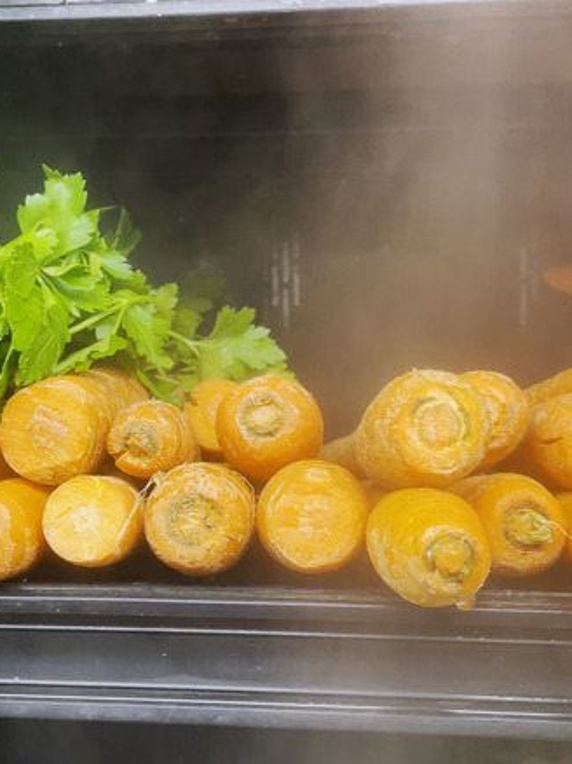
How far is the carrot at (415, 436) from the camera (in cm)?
47.8
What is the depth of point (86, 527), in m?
0.50
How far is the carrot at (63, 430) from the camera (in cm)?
50.8
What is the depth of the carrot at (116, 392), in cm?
53.6
